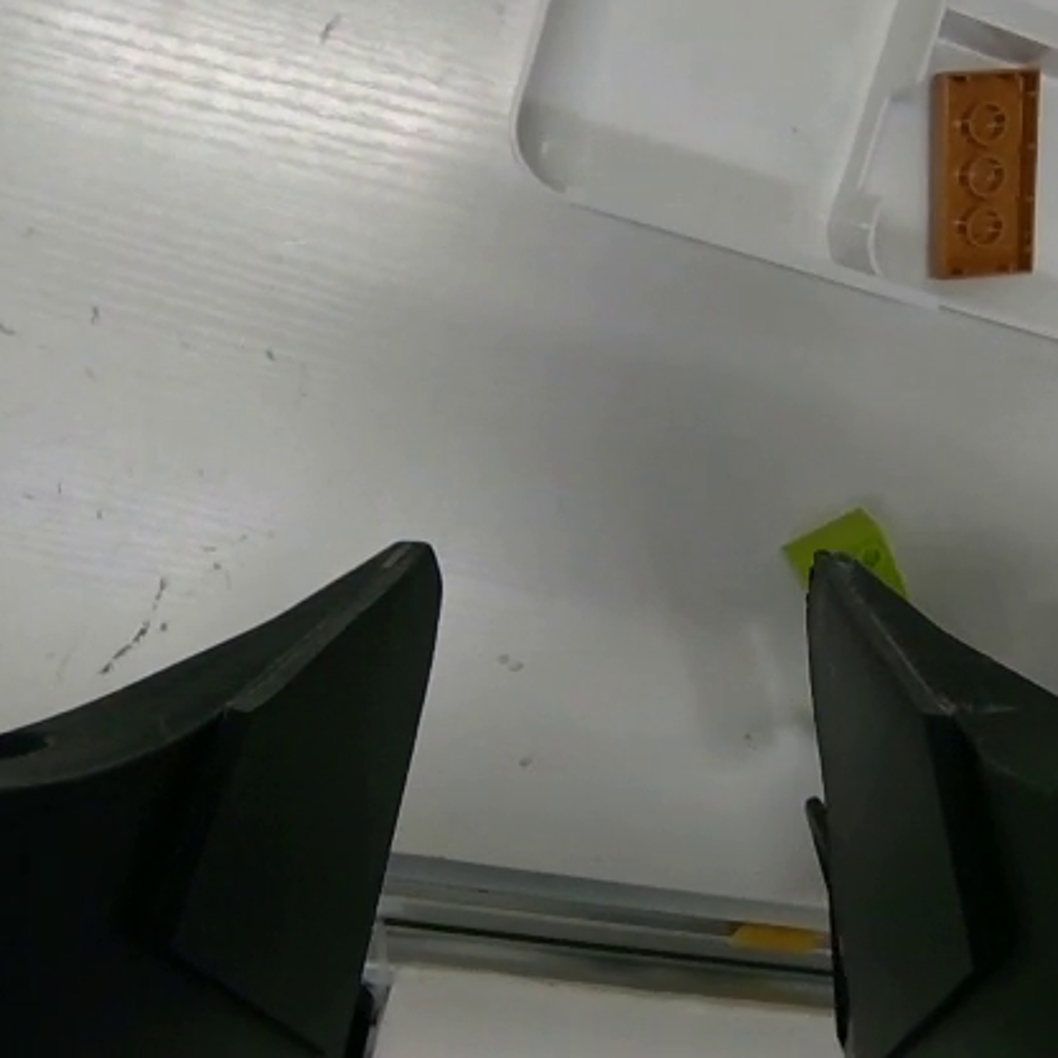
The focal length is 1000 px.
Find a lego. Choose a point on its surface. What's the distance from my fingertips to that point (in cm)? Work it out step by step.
Where the fingertips would meet: pixel (610, 568), depth ≈ 14.9 cm
Lego: pixel (988, 110), depth ≈ 31.5 cm
Ahead = object depth - fingertip depth = 31.5 - 14.9 = 16.6 cm
Right of the fingertips ≈ 11.3 cm
Down from the fingertips ≈ -12.6 cm
Straight-line distance = sqrt(ahead^2 + right^2 + down^2) = sqrt(16.6^2 + 11.3^2 + (-12.6)^2) = 23.7 cm
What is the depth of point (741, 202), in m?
0.319
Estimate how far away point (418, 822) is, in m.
0.365
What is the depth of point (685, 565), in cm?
35.2
